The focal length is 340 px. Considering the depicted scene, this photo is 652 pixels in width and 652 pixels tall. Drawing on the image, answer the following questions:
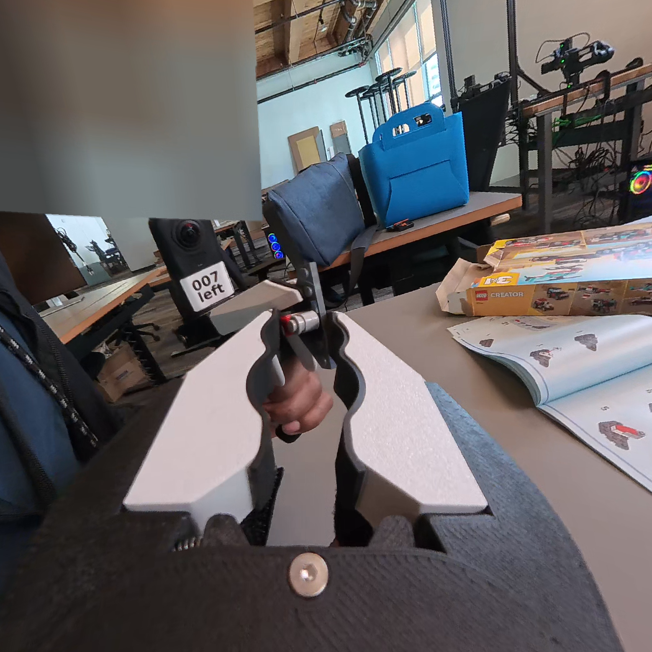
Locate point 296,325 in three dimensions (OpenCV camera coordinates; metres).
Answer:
(-0.013, 0.000, 0.144)

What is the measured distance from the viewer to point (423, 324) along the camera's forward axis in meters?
0.52

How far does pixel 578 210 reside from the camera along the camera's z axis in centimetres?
287.6

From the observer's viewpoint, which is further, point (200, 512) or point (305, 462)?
point (305, 462)

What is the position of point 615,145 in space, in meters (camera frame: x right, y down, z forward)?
(2.089, -1.303, 2.625)

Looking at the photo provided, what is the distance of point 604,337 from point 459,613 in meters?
0.37

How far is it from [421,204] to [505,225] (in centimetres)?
259.1

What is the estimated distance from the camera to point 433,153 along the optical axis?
109.5cm

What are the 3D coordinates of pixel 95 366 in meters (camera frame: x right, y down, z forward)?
(-1.275, 0.224, 1.788)

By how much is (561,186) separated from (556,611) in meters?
3.11

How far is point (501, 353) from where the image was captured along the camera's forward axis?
1.178 feet

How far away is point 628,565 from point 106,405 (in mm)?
385

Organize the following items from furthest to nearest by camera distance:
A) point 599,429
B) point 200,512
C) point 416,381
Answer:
point 599,429 > point 416,381 > point 200,512

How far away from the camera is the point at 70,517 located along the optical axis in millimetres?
57

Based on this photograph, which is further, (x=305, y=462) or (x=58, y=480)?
(x=305, y=462)

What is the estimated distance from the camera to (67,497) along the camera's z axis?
0.06 metres

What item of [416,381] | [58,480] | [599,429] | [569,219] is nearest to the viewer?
[416,381]

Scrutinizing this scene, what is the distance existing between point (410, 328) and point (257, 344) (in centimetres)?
43.7

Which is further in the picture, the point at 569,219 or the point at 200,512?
the point at 569,219

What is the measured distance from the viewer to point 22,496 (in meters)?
0.16

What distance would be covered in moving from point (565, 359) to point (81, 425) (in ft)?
1.32

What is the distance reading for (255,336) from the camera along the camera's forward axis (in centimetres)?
11.2

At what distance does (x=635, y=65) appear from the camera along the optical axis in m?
2.32
